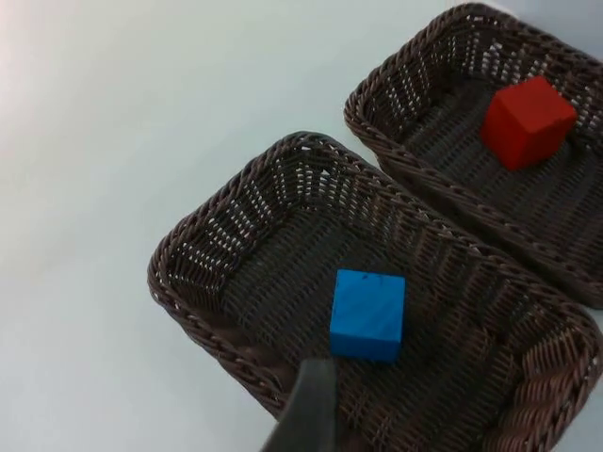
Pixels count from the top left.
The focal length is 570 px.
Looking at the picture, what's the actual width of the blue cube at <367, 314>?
48 mm or so.
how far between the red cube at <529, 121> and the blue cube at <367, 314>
Looks like 209 mm.
